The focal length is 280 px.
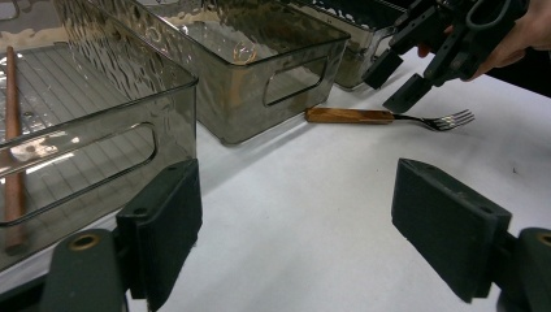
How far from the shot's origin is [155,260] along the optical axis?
0.067 metres

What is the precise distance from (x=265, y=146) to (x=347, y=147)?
3.18 inches

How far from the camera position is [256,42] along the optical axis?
14.94 inches

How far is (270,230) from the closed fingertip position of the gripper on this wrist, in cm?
9.1

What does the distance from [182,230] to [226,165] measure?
0.147m

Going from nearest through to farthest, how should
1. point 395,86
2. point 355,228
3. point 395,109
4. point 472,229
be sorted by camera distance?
1. point 472,229
2. point 355,228
3. point 395,109
4. point 395,86

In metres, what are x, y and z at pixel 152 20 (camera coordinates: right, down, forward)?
(-0.106, -0.118, 0.243)

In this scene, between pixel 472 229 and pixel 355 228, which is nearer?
pixel 472 229

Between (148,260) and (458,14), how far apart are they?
0.289 metres

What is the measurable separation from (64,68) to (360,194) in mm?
316

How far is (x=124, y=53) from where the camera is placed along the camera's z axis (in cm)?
23.3

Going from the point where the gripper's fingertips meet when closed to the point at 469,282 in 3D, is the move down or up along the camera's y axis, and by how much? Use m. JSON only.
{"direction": "down", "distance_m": 0.024}

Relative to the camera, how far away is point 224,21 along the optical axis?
1.357 feet

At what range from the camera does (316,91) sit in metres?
0.294

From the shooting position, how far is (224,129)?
0.770ft

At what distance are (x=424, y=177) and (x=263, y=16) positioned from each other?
328 mm

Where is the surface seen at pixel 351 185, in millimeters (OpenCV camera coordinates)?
(64, 24, 237)

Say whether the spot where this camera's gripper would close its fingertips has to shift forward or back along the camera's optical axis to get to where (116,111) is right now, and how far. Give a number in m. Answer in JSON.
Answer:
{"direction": "forward", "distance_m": 0.026}

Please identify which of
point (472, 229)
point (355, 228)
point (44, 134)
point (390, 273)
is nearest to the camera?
point (472, 229)

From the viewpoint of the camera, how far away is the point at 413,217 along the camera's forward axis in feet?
0.294

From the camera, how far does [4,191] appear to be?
0.168 metres

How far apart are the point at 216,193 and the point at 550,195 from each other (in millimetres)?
319

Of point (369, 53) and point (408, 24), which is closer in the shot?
point (408, 24)

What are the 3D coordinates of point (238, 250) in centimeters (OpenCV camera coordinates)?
(-2.3, 5.9, 17.8)

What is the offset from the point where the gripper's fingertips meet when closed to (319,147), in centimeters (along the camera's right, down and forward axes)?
(3.1, -1.6, 15.3)

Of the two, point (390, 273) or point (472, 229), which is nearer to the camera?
point (472, 229)

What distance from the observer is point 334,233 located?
0.200m
